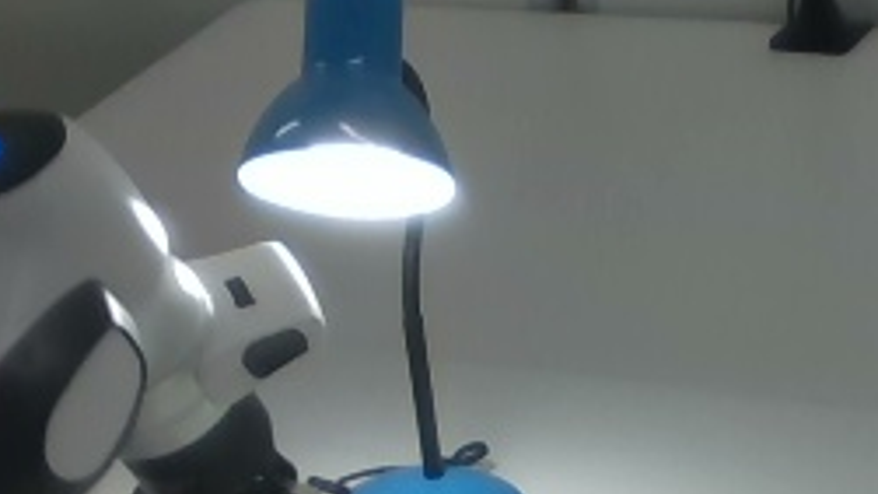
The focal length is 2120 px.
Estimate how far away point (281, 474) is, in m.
1.088
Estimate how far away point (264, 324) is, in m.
1.006
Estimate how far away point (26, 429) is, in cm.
87.8
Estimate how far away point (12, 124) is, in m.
0.910
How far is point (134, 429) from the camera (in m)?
0.999
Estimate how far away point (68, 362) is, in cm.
89.0
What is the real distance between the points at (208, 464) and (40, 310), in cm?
16.8
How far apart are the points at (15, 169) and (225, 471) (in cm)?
21.5
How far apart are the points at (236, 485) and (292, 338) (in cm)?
9.1
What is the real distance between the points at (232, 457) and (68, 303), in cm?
16.7
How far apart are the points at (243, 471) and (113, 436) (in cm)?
14.3
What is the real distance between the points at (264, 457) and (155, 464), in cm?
5.9
